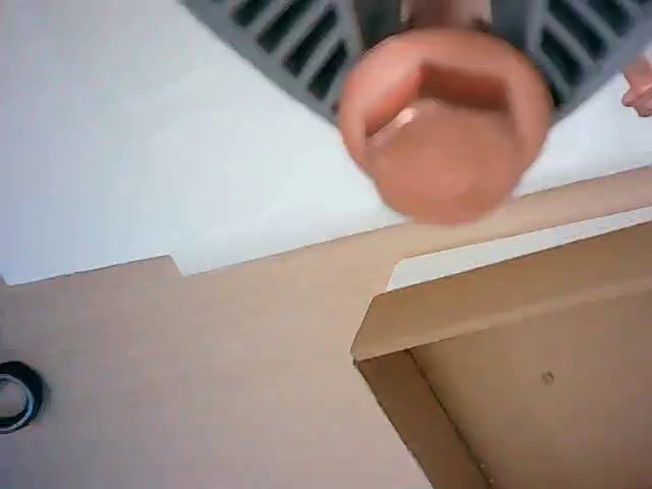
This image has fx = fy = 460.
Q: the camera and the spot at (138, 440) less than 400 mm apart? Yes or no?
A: Yes.
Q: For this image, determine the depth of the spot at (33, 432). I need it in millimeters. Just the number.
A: 286
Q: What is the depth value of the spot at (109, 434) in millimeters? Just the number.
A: 293
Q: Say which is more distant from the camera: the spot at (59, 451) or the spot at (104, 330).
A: spot at (104, 330)
